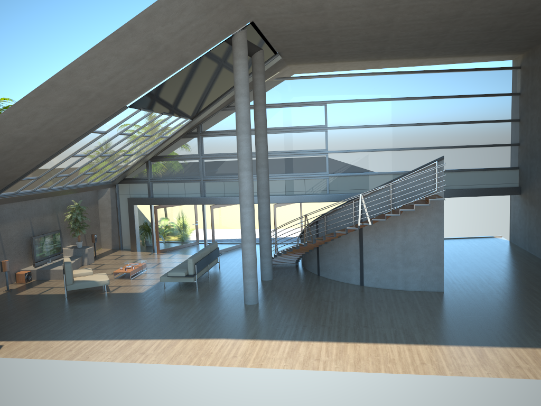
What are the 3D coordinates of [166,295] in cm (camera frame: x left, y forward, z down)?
(295, 1332, 262)

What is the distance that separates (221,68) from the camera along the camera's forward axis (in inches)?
527

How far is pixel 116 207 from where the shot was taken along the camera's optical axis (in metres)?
20.3

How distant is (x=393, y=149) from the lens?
57.8 feet

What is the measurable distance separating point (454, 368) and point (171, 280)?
8432 mm

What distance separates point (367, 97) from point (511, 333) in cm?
1038

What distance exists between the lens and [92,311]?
1212cm

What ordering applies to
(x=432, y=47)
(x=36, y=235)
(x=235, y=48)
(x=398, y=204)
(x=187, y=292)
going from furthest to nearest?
(x=36, y=235) > (x=432, y=47) > (x=187, y=292) > (x=398, y=204) > (x=235, y=48)

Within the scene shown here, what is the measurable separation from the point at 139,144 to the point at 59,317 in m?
6.65

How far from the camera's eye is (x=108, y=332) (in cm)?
1062

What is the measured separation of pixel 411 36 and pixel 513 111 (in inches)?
254

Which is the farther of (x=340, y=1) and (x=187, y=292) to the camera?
(x=187, y=292)

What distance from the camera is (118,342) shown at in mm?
10013

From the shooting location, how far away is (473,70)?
1731 centimetres

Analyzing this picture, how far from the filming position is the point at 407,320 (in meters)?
10.6

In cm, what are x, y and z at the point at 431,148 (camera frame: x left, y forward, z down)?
(-607, 1761, -204)

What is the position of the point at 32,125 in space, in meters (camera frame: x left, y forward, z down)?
(5.15, 10.14, -1.68)

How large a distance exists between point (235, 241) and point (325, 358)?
11093mm

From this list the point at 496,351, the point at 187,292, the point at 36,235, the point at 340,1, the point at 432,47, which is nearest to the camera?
the point at 496,351

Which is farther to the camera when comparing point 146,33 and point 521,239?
point 521,239

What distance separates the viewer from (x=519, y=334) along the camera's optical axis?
9.59m

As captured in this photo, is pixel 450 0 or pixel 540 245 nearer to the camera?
pixel 450 0

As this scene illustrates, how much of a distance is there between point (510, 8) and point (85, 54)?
9.75 metres
